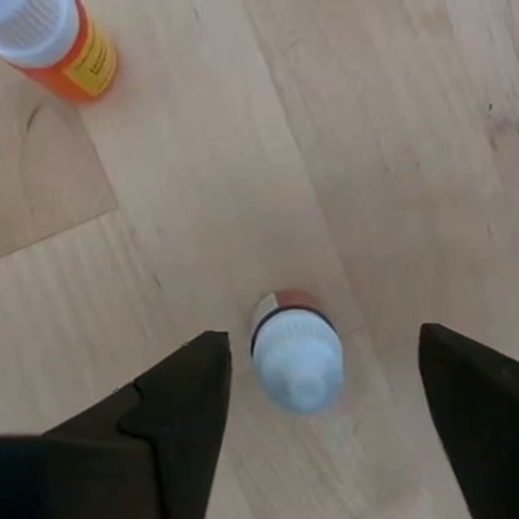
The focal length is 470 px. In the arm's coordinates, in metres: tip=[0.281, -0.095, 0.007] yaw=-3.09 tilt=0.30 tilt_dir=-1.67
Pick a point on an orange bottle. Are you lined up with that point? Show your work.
Orange bottle: pixel (35, 35)
Going straight down, the gripper lands at: (327, 340)
Offset right in the picture ≈ -0.053 m
Offset up in the picture ≈ 0.058 m
Picture right, in the arm's axes = (cos(yaw), sin(yaw)) = (cos(-3.09), sin(-3.09)) = (-0.999, -0.052)
Picture up, in the arm's axes = (-sin(yaw), cos(yaw)) = (0.052, -0.999)
Move = offset right · picture right + offset up · picture up = -0.053 · (-0.999, -0.052) + 0.058 · (0.052, -0.999) = (0.056, -0.055) m
Target = tip + move = (0.281, -0.095) + (0.056, -0.055) = (0.337, -0.150) m
Distance to move = √(0.056² + (-0.055)²) = 0.078 m
Lined up (within 0.02 m)? 0.078 ≥ 0.02, so no
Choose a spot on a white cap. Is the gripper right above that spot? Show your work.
White cap: pixel (297, 353)
Going straight down, the gripper lands at: (327, 340)
Offset right in the picture ≈ -0.009 m
Offset up in the picture ≈ 0.003 m
Picture right, in the arm's axes = (cos(yaw), sin(yaw)) = (cos(-3.09), sin(-3.09)) = (-0.999, -0.052)
Picture up, in the arm's axes = (-sin(yaw), cos(yaw)) = (0.052, -0.999)
Move = offset right · picture right + offset up · picture up = -0.009 · (-0.999, -0.052) + 0.003 · (0.052, -0.999) = (0.009, -0.003) m
Target = tip + move = (0.281, -0.095) + (0.009, -0.003) = (0.290, -0.098) m
Distance to move = √(0.009² + (-0.003)²) = 0.009 m
Lined up (within 0.02 m)? 0.009 < 0.02, so yes
